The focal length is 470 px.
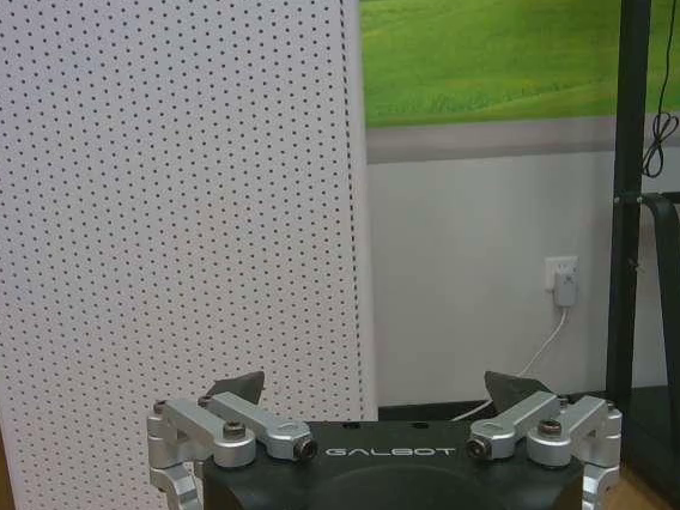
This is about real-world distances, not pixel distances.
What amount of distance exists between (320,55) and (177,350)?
1.464ft

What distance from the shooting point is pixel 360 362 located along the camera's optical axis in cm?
67.3

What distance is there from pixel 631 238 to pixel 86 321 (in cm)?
108.1

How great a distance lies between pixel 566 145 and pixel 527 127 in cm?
11.0

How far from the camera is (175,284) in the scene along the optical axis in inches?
25.84

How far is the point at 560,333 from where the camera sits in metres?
1.210

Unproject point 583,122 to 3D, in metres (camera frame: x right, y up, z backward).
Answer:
(0.595, 0.323, -1.143)

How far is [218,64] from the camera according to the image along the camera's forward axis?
0.620 metres

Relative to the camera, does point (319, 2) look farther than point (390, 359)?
No

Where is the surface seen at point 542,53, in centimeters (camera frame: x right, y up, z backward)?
(48.4, 48.0, -112.2)

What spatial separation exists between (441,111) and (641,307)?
726 mm

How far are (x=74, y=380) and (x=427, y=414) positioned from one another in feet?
2.820

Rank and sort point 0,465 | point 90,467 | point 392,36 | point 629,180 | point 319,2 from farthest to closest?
point 392,36
point 629,180
point 0,465
point 90,467
point 319,2

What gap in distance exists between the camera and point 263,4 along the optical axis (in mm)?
612

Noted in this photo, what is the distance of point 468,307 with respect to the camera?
120.1cm

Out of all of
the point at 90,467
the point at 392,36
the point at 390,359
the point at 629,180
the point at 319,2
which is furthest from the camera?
the point at 390,359

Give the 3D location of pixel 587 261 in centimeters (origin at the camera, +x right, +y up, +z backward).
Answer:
(63.3, -1.7, -118.6)

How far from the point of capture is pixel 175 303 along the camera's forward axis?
660 millimetres

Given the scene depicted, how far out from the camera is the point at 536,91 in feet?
3.718

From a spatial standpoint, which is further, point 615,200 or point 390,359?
point 390,359

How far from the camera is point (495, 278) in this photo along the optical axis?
3.909ft

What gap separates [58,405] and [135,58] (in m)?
0.495

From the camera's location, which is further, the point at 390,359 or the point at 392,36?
the point at 390,359
